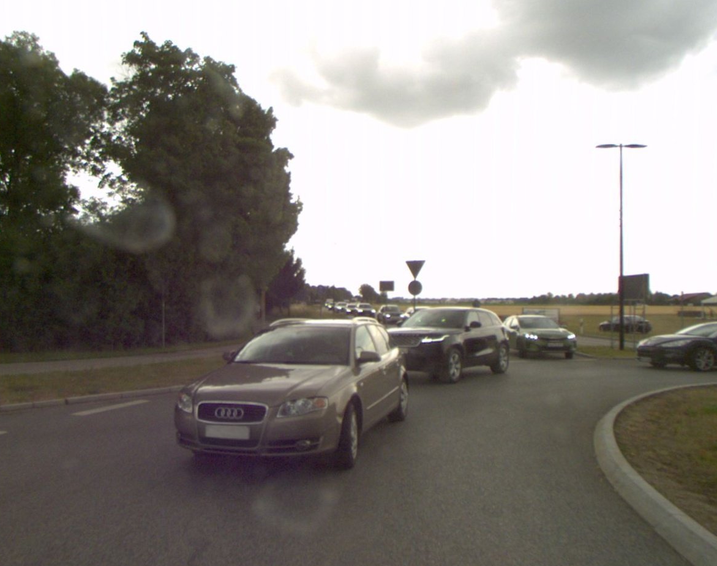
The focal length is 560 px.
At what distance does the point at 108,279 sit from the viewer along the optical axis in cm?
1795

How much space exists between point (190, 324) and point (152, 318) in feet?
8.08

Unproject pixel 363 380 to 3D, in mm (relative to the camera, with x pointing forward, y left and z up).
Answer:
(6224, 4, -1092)

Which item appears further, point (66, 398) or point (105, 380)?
point (105, 380)

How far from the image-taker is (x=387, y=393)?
6.69m

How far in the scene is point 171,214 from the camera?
2200 centimetres

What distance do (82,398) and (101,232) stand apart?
11.5 meters

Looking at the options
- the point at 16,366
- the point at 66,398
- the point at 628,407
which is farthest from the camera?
the point at 16,366

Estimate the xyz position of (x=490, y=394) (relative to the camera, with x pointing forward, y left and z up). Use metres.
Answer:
(11.66, -2.53, -2.27)

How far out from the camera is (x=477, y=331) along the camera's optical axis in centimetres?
1334

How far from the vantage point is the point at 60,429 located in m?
7.46

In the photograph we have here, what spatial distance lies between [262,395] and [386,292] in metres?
28.0

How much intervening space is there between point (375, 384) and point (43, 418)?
5598mm

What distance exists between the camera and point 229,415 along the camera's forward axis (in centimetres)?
462

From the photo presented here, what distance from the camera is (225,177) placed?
21.1 m

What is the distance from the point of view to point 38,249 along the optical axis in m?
17.2

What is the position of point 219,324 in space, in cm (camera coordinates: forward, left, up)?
(2612, 688, -200)

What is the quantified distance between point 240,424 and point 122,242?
608 inches

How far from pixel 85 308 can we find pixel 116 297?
1.08m

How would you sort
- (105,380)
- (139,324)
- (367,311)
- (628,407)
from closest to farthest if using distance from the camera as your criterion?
1. (628,407)
2. (105,380)
3. (139,324)
4. (367,311)

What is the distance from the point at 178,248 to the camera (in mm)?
19802

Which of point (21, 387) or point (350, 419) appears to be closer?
point (350, 419)
